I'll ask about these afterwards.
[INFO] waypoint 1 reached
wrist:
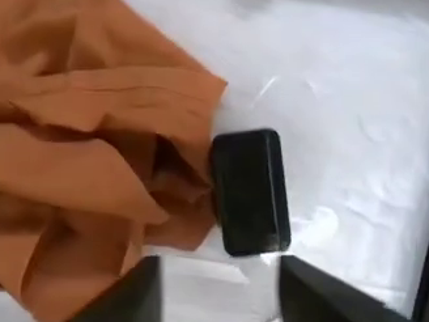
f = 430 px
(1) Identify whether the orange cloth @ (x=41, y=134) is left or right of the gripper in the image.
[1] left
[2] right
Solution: 1
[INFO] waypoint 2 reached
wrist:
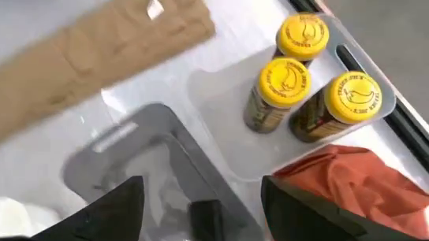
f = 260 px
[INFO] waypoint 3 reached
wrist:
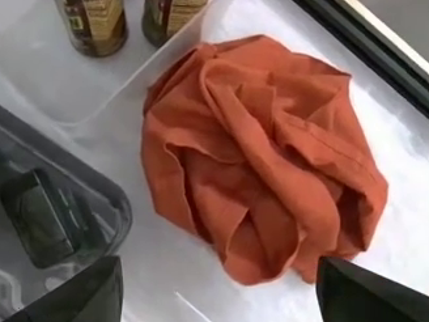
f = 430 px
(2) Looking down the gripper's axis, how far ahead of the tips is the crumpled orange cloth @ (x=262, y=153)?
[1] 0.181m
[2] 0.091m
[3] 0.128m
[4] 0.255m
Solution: 1
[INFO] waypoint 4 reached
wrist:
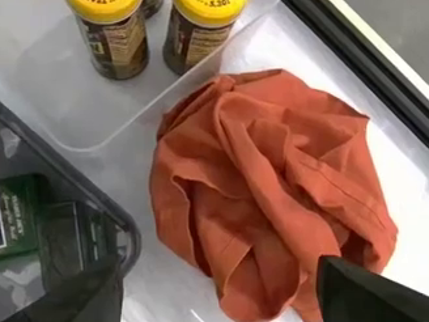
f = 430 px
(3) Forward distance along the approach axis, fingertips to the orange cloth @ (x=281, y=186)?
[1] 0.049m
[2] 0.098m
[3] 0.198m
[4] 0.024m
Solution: 3
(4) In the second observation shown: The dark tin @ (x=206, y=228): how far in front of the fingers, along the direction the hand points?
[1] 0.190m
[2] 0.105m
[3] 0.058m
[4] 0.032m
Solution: 2
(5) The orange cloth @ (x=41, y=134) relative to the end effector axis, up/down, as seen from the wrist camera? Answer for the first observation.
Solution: 0.009m up
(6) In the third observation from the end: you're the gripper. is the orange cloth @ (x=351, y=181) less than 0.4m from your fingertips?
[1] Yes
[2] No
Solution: 1
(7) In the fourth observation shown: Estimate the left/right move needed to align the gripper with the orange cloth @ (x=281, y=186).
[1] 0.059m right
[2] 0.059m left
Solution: 1
